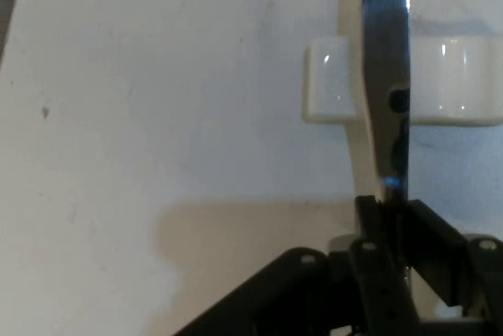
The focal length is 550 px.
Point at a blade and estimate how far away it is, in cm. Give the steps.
Position in the image: (384, 5)
Edge pixels: (363, 56), (409, 56)
Span in pixels = 409 - 363 = 46 px
True span ≈ 1.3 cm
Depth = focal length × true span / span in pixels = 550 × 1.3 / 46 = 15.5 cm
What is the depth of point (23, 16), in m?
0.244
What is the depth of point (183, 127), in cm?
23.1
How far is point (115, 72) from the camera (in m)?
0.237
